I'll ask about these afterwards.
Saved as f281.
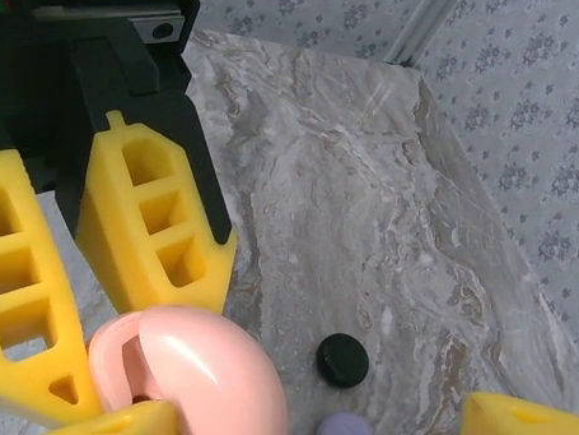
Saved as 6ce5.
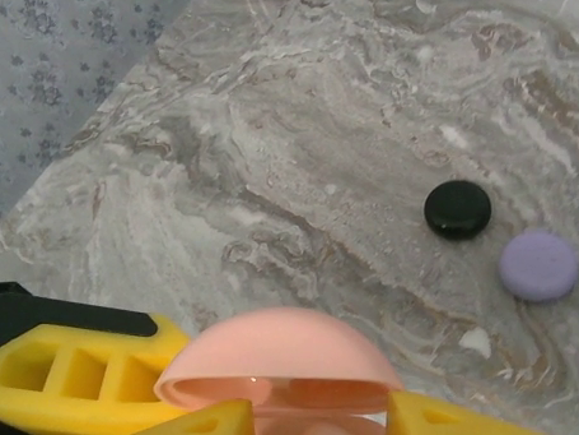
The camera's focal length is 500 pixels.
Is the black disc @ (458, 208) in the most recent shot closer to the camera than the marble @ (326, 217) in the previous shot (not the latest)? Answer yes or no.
Yes.

